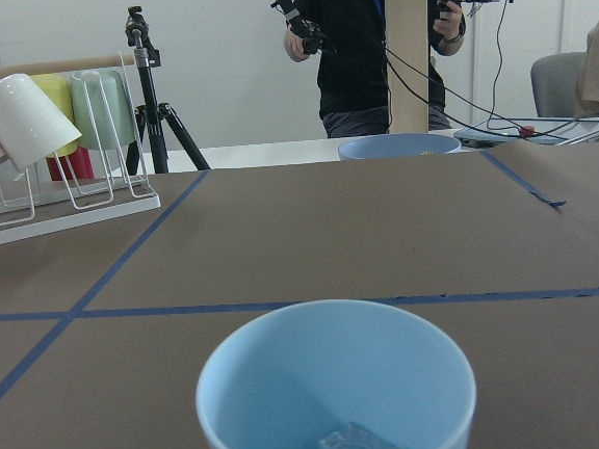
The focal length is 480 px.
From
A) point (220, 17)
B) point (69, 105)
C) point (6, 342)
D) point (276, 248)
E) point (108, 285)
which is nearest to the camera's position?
point (6, 342)

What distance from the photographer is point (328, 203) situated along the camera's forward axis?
0.54 metres

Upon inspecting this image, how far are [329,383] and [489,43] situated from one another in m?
2.58

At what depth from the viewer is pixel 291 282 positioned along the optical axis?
373 millimetres

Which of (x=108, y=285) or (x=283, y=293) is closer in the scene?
(x=283, y=293)

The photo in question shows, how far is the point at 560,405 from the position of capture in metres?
0.23

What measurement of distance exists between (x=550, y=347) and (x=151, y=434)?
22.0cm

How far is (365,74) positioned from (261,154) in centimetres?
50.9

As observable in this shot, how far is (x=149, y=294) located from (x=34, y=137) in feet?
0.78

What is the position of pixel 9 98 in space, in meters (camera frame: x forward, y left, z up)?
(0.482, 0.291, 0.127)

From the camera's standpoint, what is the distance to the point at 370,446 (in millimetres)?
170

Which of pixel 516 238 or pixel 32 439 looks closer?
pixel 32 439

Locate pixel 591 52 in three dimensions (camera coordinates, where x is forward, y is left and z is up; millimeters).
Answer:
(1569, -954, 564)

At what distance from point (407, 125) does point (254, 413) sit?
1.17m

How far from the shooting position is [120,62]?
55.5cm

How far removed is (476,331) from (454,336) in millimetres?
15

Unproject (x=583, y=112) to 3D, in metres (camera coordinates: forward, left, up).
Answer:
(1.631, -0.964, 0.379)

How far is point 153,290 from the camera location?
0.38m

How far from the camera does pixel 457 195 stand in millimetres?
520

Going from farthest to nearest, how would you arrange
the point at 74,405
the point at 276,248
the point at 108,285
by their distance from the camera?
the point at 276,248 > the point at 108,285 > the point at 74,405

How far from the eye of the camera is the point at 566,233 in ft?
1.35

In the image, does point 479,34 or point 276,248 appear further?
point 479,34

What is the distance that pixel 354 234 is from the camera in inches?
17.66
